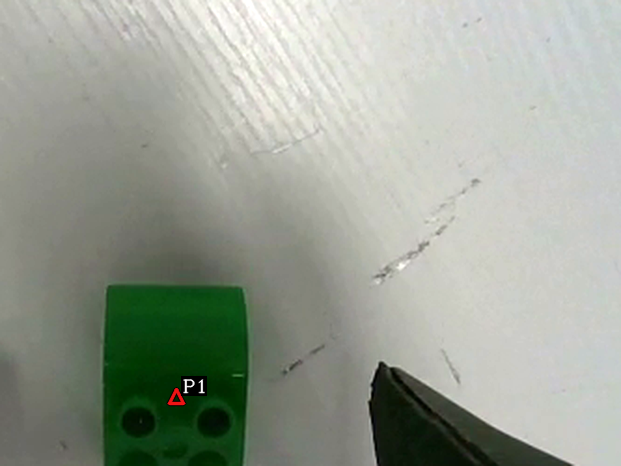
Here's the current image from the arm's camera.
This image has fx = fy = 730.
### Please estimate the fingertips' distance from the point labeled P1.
0.4 in

